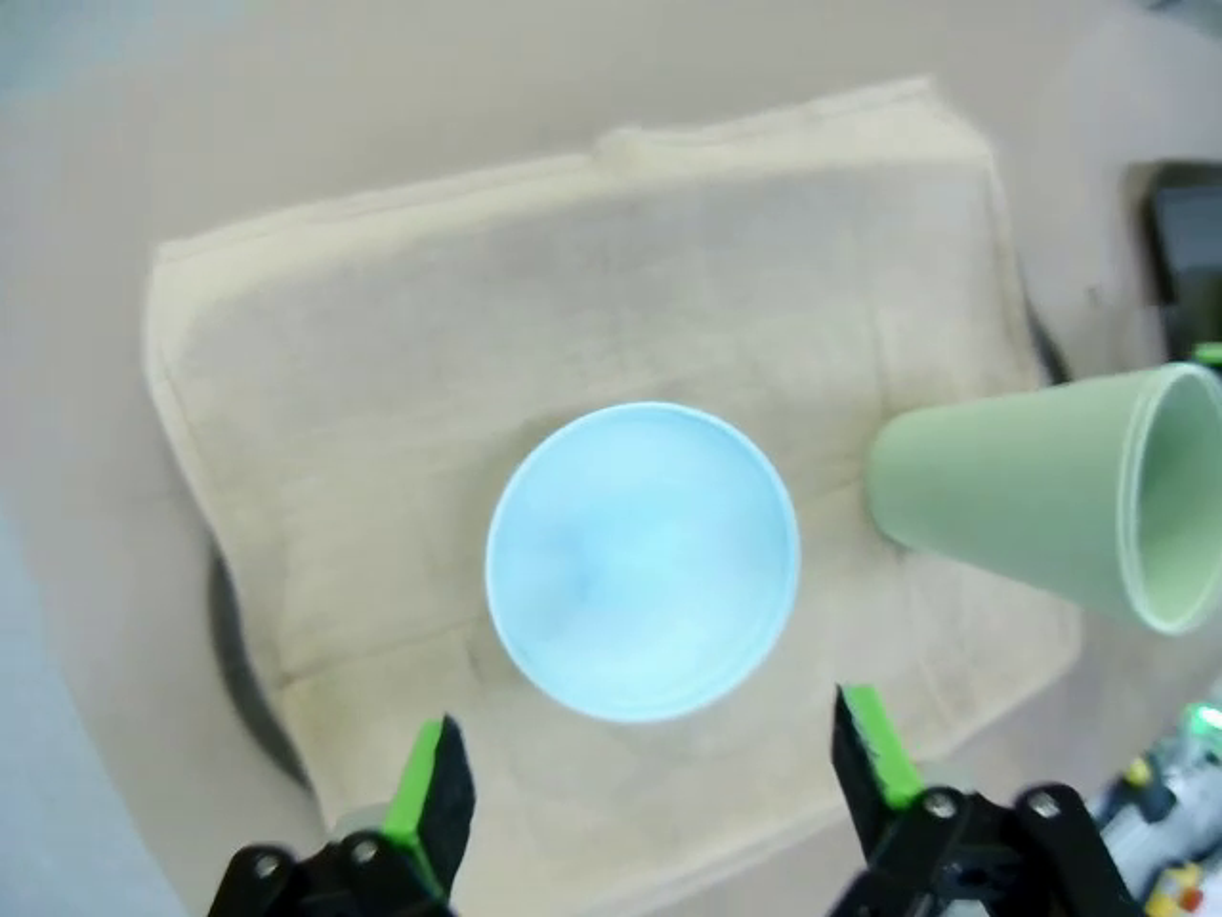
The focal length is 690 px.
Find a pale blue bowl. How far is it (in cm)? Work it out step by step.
Location: (642, 558)
Endpoints: (642, 404), (642, 721)
Apparent size = 721 - 404 = 317 px
Physical size ≈ 12.3 cm
Distance = focal length · physical size / apparent size = 690 · 12.3 / 317 = 26.8 cm
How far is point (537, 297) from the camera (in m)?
0.28
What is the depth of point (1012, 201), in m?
0.33
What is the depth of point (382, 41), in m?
0.26
